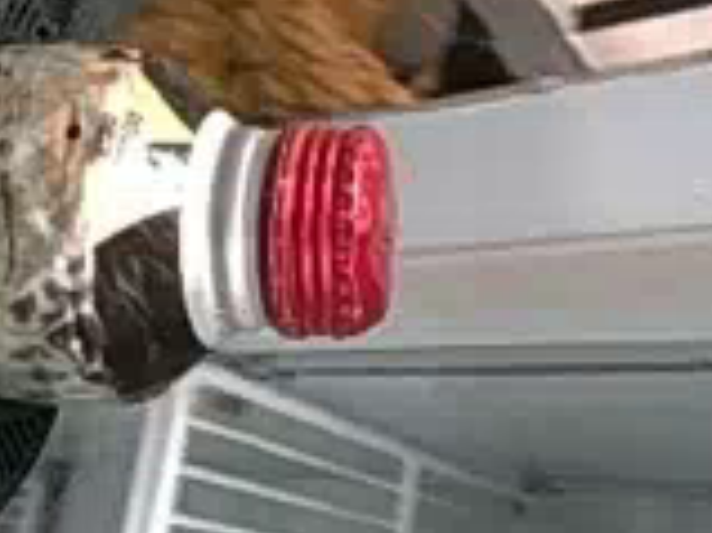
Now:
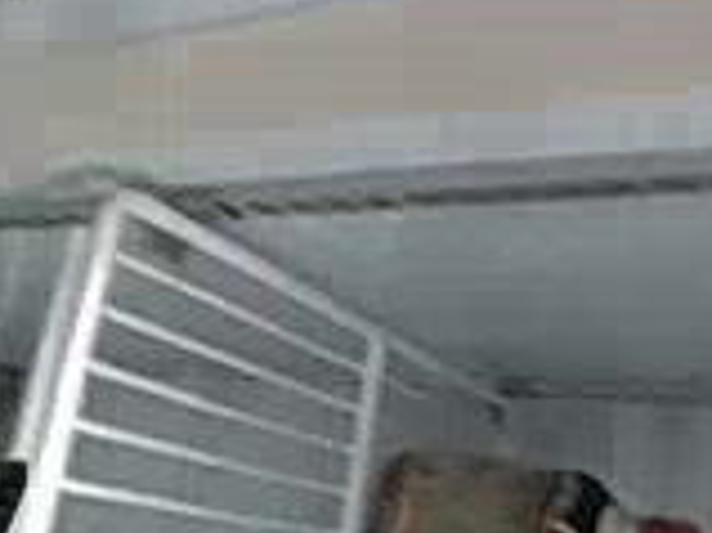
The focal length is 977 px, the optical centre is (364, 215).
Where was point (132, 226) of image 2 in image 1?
[200, 393]
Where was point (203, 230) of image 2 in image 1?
[258, 386]
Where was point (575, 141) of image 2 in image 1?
[574, 336]
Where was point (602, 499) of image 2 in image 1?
out of view
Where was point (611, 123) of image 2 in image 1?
[602, 327]
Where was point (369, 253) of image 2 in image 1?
[403, 401]
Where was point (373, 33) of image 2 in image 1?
[407, 277]
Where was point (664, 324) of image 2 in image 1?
[666, 447]
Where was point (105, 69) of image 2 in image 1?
hidden
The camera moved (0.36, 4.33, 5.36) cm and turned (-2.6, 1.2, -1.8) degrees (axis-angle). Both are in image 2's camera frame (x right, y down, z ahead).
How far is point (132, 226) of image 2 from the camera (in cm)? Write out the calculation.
In image 1: (200, 393)
Lens distortion: small
Without the rotation = (200, 393) rotated by (2.6, -1.2, 1.8) degrees = (175, 343)
Shift in y = 343 - 226 = 117 px
Pixels from centre = 343 - 215 = 128 px
Depth = (focal length · move down - pixels from centre · move ahead) / shift = (977 · 4.33 - 128 · 5.36) / 117 = (4230.41 - 686.08) / 117 = 3544.33 / 117 = 30.3 cm
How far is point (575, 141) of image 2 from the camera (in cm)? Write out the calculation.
In image 1: (574, 336)
Lens distortion: small
Without the rotation = (574, 336) rotated by (2.6, -1.2, 1.8) degrees = (549, 297)
Shift in y = 297 - 141 = 156 px
Pixels from centre = 297 - 215 = 82 px
Depth = (focal length · move down - pixels from centre · move ahead) / shift = (977 · 4.33 - 82 · 5.36) / 156 = (4230.41 - 439.52) / 156 = 3790.89 / 156 = 24.3 cm
